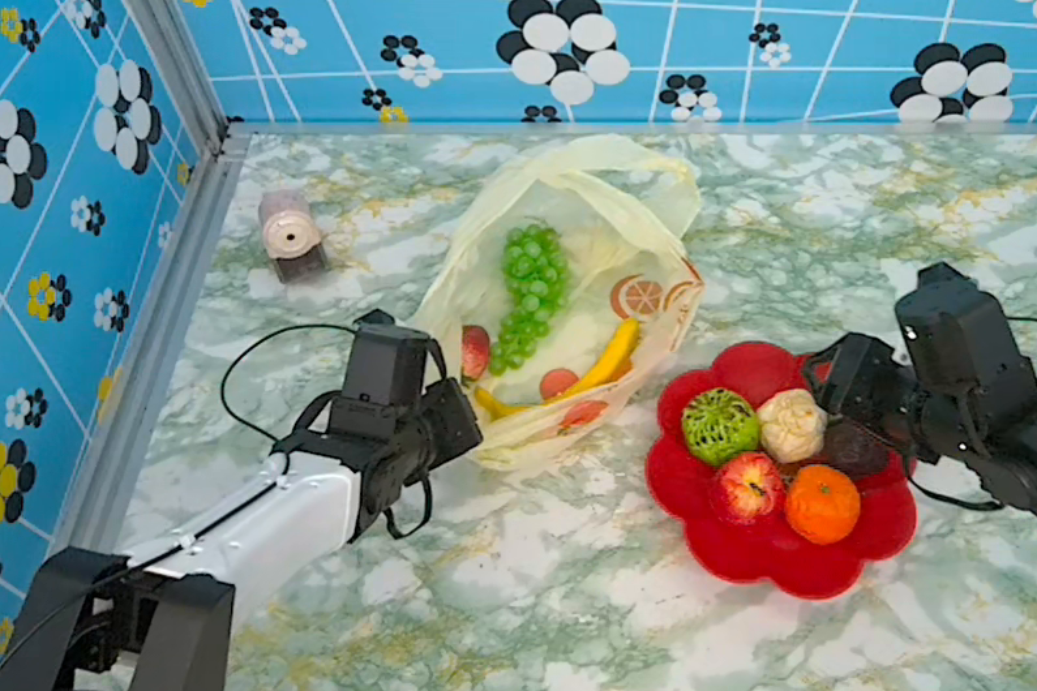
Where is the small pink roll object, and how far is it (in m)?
(288, 224), 1.022 m
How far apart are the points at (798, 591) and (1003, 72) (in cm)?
71.4
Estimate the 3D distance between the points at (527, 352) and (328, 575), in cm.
28.4
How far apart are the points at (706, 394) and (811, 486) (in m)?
0.128
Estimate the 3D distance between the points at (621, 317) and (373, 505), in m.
0.432
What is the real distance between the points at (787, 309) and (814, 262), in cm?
7.4
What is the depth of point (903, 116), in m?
1.257
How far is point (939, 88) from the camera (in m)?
1.224
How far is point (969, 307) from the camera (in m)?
0.620
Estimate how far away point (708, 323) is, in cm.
104.6
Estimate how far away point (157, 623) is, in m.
0.443
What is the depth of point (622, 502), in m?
0.917
